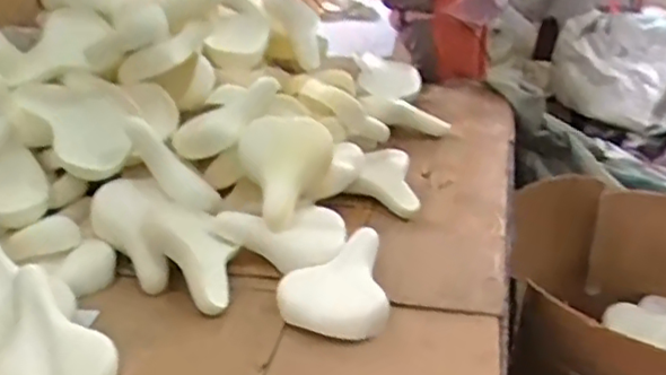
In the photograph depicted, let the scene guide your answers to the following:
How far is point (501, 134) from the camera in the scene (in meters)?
2.03

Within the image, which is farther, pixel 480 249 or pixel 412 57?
pixel 412 57

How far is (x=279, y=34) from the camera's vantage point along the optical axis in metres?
2.04

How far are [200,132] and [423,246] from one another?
560 mm

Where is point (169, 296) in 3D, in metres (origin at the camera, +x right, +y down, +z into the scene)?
(-0.301, 0.201, 1.309)

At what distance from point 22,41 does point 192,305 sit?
1.04 meters

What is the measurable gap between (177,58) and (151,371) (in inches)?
29.44

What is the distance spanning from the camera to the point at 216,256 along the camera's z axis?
1.34m

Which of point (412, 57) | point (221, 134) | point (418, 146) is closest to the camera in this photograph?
point (221, 134)

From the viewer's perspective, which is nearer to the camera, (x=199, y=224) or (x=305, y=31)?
(x=199, y=224)

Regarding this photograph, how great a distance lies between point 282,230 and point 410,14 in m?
1.36

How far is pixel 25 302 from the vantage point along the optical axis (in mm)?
1128

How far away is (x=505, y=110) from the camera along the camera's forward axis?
2.25 metres

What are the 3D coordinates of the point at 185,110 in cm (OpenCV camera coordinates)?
(-35.7, -18.7, 171.7)

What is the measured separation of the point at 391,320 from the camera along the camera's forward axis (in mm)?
1263

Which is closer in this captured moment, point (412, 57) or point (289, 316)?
point (289, 316)

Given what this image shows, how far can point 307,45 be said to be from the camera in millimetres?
2023

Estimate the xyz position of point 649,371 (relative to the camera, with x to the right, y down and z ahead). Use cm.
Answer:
(57.2, 33.1, 127.9)

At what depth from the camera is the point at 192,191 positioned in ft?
4.84

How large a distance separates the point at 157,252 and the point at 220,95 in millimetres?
454

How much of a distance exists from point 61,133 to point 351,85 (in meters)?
0.83

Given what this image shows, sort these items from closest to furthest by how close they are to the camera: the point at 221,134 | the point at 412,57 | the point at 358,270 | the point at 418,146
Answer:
the point at 358,270 < the point at 221,134 < the point at 418,146 < the point at 412,57

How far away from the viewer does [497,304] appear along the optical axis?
1.28m
